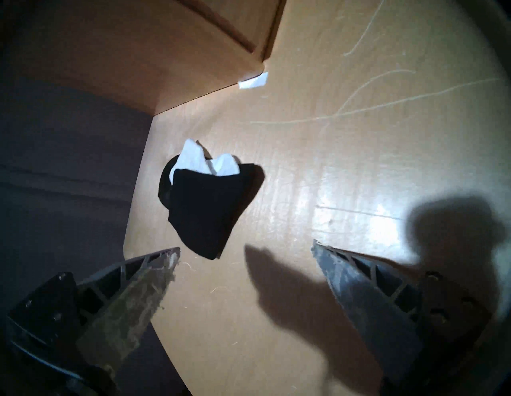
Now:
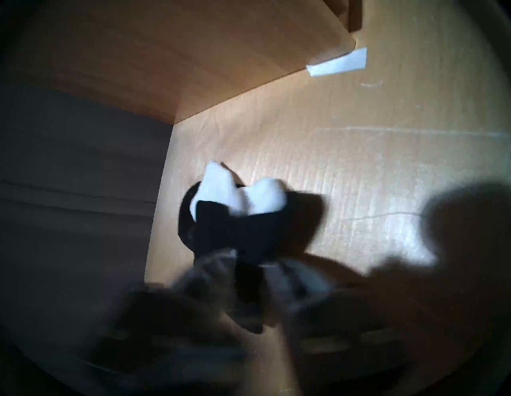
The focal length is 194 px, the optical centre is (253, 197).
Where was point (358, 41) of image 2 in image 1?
[266, 66]
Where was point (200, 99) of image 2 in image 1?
[174, 98]
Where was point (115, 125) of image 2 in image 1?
[99, 114]
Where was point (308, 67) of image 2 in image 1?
[239, 83]
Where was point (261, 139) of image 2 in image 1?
[210, 129]
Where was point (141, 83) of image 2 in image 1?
[128, 83]
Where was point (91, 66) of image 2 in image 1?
[90, 68]
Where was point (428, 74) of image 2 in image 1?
[292, 88]
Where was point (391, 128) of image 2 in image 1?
[269, 122]
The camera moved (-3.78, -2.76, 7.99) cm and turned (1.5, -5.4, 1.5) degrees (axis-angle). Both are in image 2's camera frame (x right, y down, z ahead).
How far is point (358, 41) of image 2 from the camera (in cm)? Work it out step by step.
Match in image 1: (266, 66)
Lens distortion: too large to triangulate
Depth by eye ≈ 9.9 cm
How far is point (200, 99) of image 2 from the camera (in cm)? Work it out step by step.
Match in image 1: (174, 98)
Lens distortion: too large to triangulate
Depth by eye ≈ 23.4 cm
